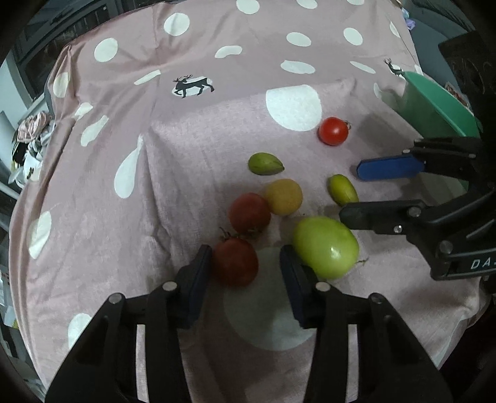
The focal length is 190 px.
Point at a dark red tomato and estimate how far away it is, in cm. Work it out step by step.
Pixel: (235, 261)
Edges: (212, 262), (258, 262)
Apparent size = 258 - 212 = 46 px
Actual size ≈ 2.7 cm
Depth = focal length * actual size / apparent size = 190 * 2.7 / 46 = 11.2 cm
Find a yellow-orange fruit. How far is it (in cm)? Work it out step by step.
Pixel: (283, 197)
Edges: (275, 180), (293, 213)
Apparent size = sqrt((293 - 275)^2 + (213 - 180)^2) = 38 px
Actual size ≈ 2.6 cm
Depth = focal length * actual size / apparent size = 190 * 2.6 / 38 = 13.0 cm
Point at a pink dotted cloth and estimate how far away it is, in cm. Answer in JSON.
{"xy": [192, 149], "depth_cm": 16.5}
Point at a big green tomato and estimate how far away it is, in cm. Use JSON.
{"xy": [325, 247], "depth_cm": 9.5}
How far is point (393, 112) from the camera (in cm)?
16.1
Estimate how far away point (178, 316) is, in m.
0.062
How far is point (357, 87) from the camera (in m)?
0.192
